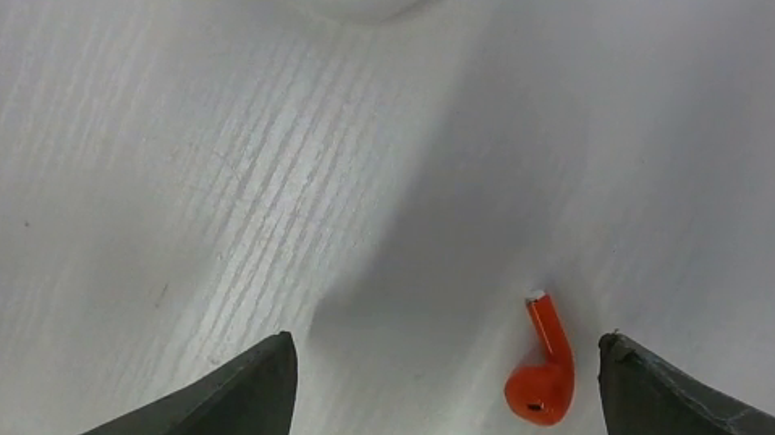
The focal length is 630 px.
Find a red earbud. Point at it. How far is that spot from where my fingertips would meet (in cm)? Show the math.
Where the fingertips would meet: at (446, 346), depth ≈ 14.9 cm
Red earbud: at (539, 390), depth ≈ 15.1 cm
Ahead = object depth - fingertip depth = 15.1 - 14.9 = 0.2 cm
Right of the fingertips ≈ 2.2 cm
Down from the fingertips ≈ 1.1 cm
Total distance = √(ahead² + right² + down²) = √(0.2² + 2.2² + 1.1²) = 2.5 cm
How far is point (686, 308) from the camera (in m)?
0.153
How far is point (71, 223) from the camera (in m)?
0.159
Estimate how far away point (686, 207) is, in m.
0.148
